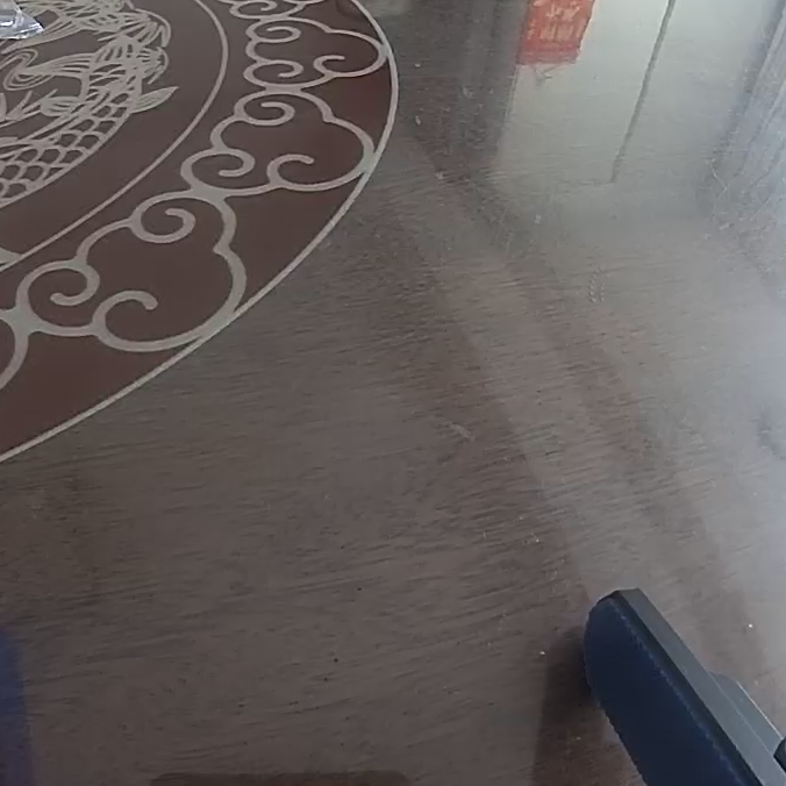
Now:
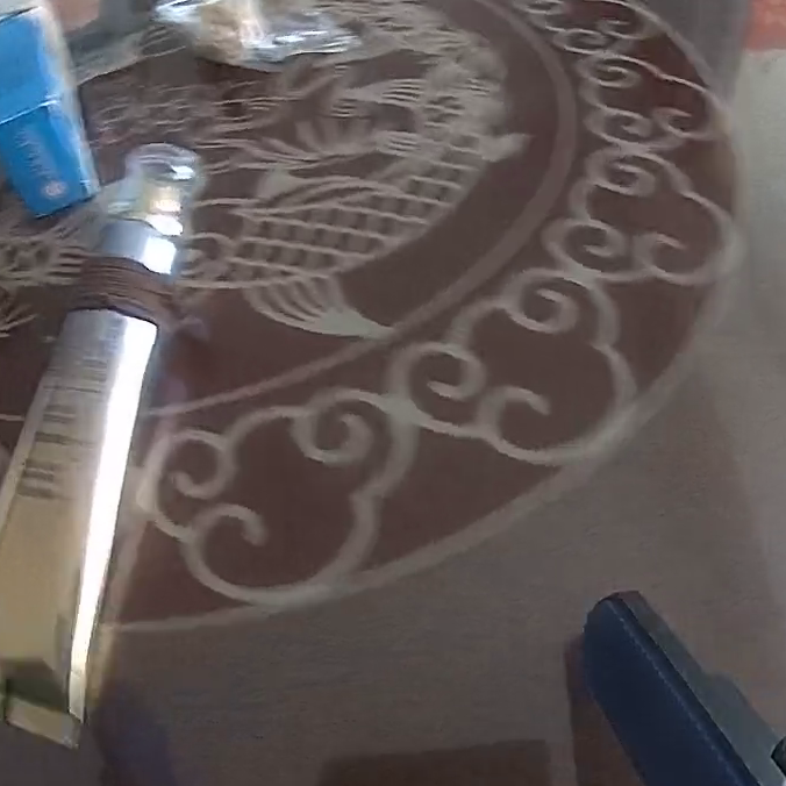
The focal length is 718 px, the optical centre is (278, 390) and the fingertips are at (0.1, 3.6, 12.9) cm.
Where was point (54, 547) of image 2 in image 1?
out of view
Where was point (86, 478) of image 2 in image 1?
out of view
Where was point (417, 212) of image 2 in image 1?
[63, 158]
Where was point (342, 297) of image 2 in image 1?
out of view
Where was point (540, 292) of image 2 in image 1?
[163, 210]
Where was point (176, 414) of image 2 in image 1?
out of view
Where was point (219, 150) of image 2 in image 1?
out of view
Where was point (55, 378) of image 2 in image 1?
out of view
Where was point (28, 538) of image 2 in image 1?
out of view
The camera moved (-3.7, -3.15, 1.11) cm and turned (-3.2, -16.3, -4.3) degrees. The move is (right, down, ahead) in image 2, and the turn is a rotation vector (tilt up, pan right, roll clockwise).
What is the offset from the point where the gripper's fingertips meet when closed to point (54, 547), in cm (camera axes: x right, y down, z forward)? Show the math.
Same point in image 1: out of view, so can't triangulate
Estimated depth ≈ 13.7 cm
Right of the camera ≈ -4.5 cm
Down from the camera ≈ 3.2 cm
Offset = (right, down, depth) - fingertips = (-4.5, 3.2, 13.7) - (0.1, 3.6, 12.9) = (-4.6, -0.4, 0.8) cm
Between the fingers? maybe
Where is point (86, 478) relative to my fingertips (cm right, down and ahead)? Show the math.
Same point in image 1: out of view, so can't triangulate
Estimated depth ≈ 14.2 cm
Right of the camera = (x - centre x) * depth / focal length = (86 - 278) * 14.2 / 718 = -3.8 cm
Down from the camera = (y - centre y) * depth / focal length = (478 - 390) * 14.2 / 718 = 1.7 cm
Offset = (right, down, depth) - fingertips = (-3.8, 1.7, 14.2) - (0.1, 3.6, 12.9) = (-3.9, -1.9, 1.3) cm
Between the fingers? no
